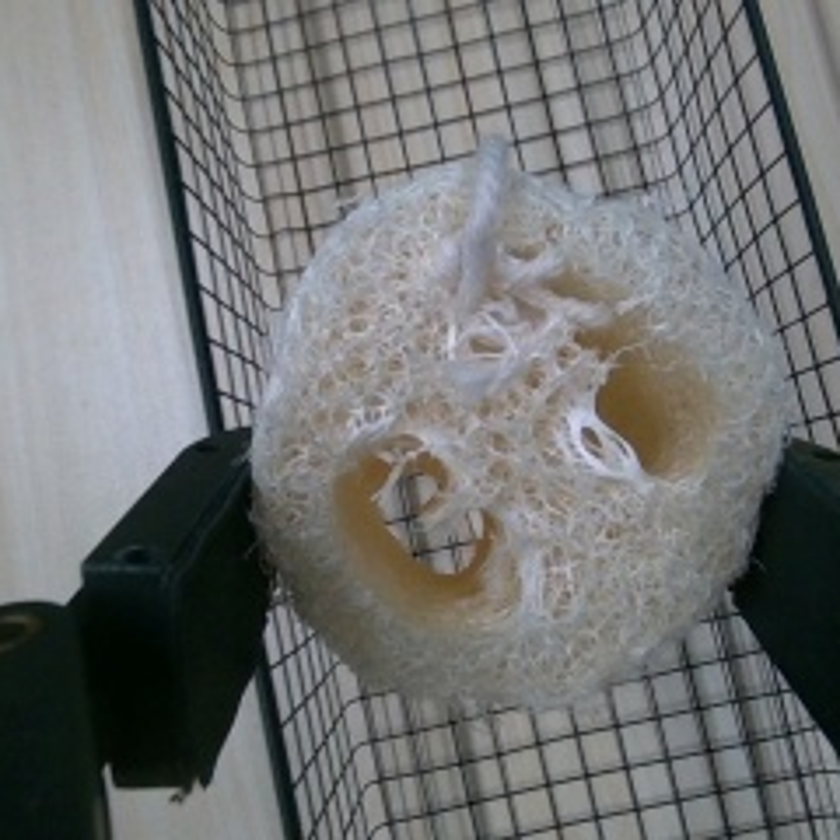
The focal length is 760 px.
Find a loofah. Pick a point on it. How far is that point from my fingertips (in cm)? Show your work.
Where the fingertips would meet: pixel (489, 464), depth: about 11.2 cm
Loofah: pixel (530, 365), depth: about 6.9 cm
Ahead = object depth - fingertip depth = 6.9 - 11.2 = -4.3 cm
Right of the fingertips: about 0.0 cm
Down from the fingertips: about -1.1 cm
Total distance = sqrt(ahead^2 + right^2 + down^2) = sqrt((-4.3)^2 + 0.0^2 + (-1.1)^2) = 4.4 cm
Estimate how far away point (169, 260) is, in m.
0.27
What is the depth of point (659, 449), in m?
0.07
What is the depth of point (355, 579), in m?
0.07
